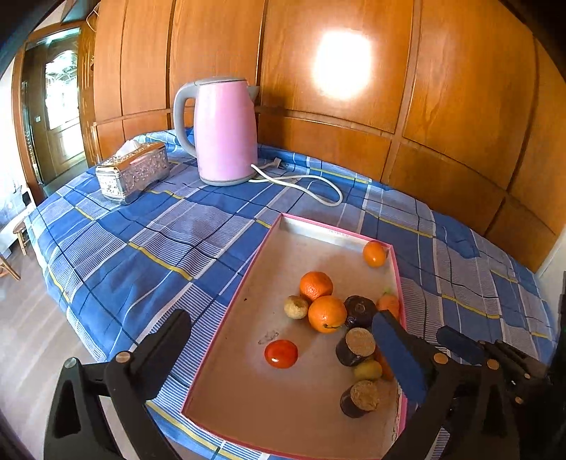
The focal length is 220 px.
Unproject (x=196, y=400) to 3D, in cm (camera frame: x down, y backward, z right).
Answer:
(13.4, -14.4, -7.4)

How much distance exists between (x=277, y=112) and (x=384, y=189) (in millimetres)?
360

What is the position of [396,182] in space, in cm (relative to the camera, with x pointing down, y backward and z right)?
(-17.3, -50.8, 31.0)

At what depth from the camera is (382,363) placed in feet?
0.612

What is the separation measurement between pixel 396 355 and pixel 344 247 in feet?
0.896

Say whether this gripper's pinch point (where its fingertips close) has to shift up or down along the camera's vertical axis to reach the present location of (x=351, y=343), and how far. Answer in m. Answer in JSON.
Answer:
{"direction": "down", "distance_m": 0.058}

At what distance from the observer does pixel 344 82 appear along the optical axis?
403 mm

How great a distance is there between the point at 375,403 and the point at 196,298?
0.225 m

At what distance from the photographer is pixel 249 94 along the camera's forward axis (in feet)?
1.206

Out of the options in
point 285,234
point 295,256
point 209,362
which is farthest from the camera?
point 285,234

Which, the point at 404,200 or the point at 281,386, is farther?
the point at 404,200

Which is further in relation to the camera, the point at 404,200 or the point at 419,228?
the point at 404,200

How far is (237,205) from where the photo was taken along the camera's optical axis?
0.404m

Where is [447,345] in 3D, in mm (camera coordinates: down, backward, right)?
(90, -139, 151)

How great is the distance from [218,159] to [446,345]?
19.29 inches

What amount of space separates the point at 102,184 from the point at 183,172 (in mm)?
227

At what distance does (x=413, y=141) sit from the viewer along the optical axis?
42.6 cm

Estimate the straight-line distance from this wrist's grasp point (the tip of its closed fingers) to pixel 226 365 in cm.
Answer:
10.9

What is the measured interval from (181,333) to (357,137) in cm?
56.1

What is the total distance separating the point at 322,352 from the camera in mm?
206

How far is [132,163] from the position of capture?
37.7cm

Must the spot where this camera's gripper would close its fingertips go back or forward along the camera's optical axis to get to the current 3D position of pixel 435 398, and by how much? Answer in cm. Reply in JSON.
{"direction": "back", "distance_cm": 8.9}

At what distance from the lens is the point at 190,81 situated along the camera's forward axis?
0.524 meters

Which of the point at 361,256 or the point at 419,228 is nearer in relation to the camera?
the point at 361,256

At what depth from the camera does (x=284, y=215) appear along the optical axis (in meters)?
0.340

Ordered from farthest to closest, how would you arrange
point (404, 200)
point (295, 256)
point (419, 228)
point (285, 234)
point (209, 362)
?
point (404, 200)
point (419, 228)
point (285, 234)
point (295, 256)
point (209, 362)

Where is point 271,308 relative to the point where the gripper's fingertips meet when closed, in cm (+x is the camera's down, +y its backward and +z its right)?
(3.6, -11.1, -1.1)
